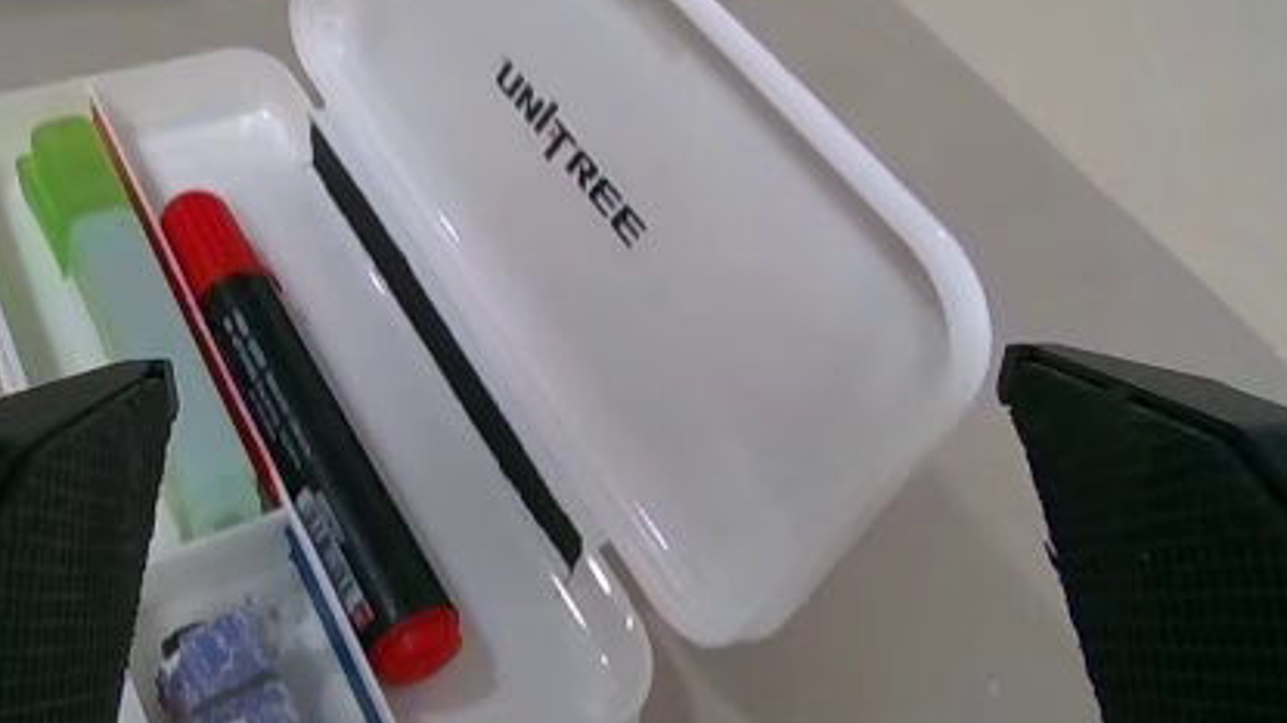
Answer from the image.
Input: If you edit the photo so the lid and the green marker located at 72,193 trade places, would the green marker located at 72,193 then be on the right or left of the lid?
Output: Right
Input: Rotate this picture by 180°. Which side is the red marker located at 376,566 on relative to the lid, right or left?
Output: Right
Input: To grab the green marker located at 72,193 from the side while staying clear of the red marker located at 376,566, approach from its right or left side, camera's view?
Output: Left
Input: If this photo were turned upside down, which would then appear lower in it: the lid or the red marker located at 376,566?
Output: The lid
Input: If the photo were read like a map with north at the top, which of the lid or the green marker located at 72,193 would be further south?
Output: The lid
